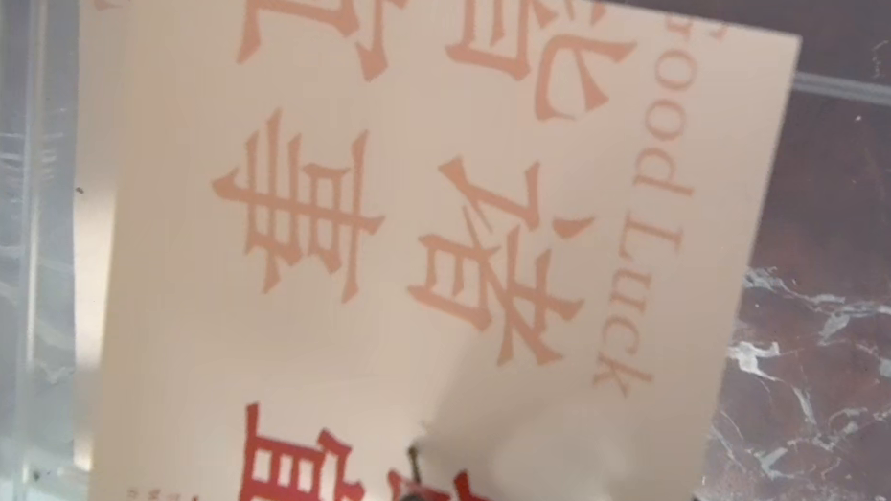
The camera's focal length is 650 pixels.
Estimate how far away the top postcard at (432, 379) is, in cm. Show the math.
True span ≈ 9.0 cm
Edges: (103, 319), (709, 430)
Span in pixels = √((709 − 103)² + (430 − 319)²) = 616 px
Depth = focal length × true span / span in pixels = 650 × 9.0 / 616 = 9.5 cm
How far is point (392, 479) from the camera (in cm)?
9.3
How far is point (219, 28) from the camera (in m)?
0.091
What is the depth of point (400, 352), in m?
0.091
